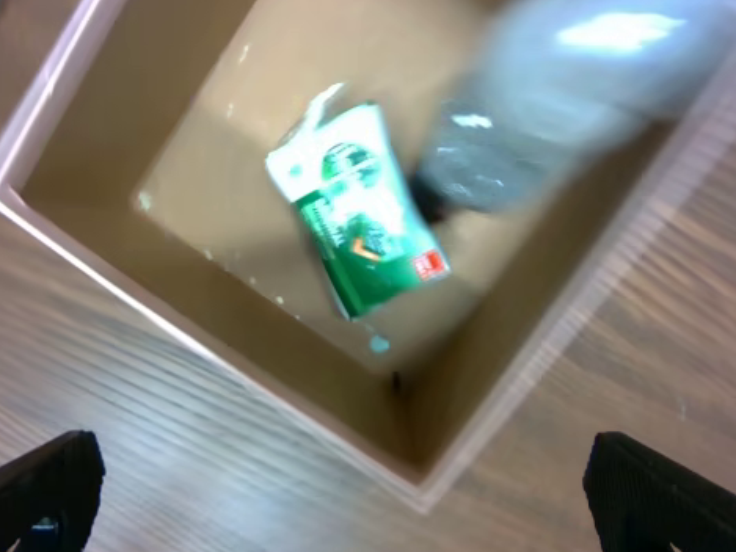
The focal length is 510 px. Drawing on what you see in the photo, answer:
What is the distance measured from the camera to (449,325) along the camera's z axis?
0.899 ft

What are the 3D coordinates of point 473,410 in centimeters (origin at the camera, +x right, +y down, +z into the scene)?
(3.6, 4.7, 18.0)

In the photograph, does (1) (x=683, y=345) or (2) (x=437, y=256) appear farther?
(1) (x=683, y=345)

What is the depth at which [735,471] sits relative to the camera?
281mm

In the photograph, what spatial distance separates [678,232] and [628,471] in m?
0.227

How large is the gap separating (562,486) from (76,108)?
29.4 cm

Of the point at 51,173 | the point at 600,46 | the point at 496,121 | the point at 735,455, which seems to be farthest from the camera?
the point at 735,455

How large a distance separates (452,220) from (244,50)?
0.140 metres

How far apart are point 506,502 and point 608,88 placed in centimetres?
22.8

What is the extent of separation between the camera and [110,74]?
0.184m

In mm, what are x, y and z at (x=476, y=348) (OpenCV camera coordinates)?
(46, 31, 223)

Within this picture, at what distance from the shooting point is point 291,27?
0.849ft

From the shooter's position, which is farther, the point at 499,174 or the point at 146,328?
the point at 146,328

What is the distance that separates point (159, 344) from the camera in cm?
27.6

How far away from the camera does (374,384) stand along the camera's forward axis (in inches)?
10.32

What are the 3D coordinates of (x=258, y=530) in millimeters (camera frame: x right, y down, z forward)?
(-63, 146, 287)

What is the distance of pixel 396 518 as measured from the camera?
0.286 metres

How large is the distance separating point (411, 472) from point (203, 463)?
154 millimetres

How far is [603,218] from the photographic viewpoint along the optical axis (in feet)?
0.590

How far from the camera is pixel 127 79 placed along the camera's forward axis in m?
0.197

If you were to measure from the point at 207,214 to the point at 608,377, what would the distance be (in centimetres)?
23.0

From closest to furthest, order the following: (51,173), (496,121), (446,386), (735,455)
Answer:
(496,121) → (51,173) → (446,386) → (735,455)

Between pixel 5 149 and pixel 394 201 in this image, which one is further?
pixel 394 201
